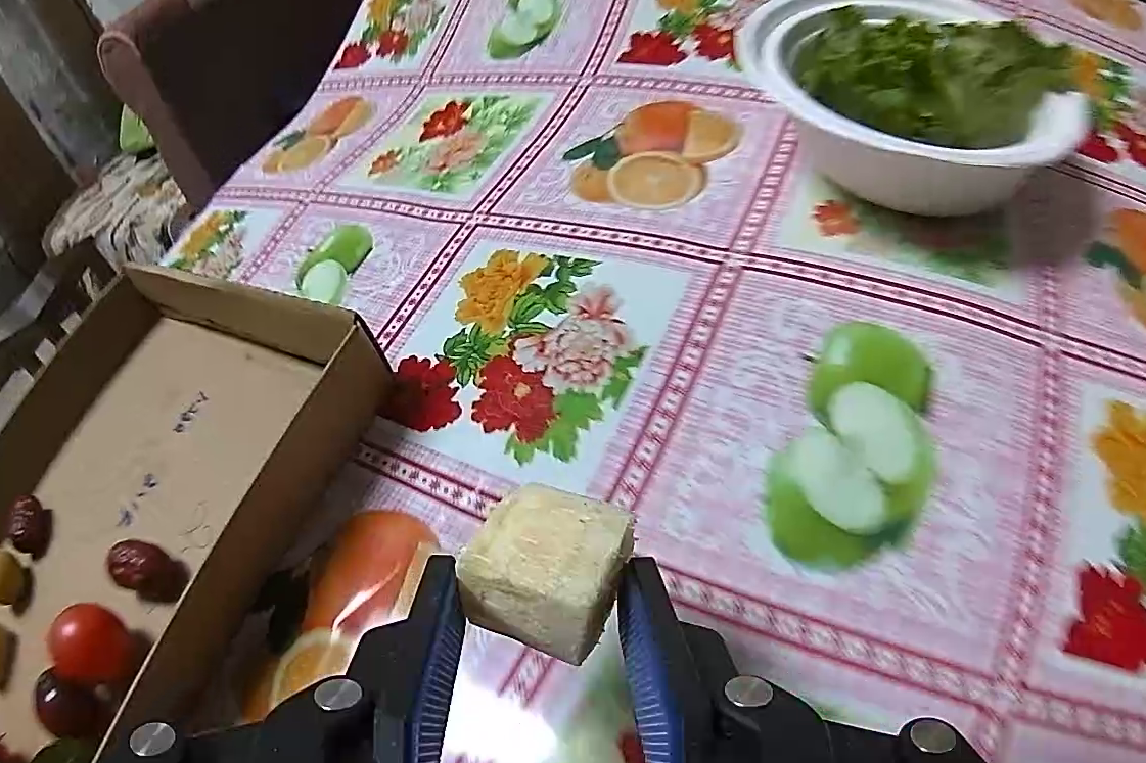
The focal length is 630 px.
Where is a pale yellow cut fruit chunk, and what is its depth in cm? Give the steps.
Location: (540, 569)
Endpoints: (514, 637), (566, 492)
Apparent size = √((566 - 514)² + (637 - 492)²) = 154 px
Actual size ≈ 2.9 cm
Distance from the camera = focal length · actual size / apparent size = 630 · 2.9 / 154 = 11.9 cm
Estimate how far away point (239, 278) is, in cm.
32.3
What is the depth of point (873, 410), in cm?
17.5
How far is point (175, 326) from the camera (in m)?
0.310
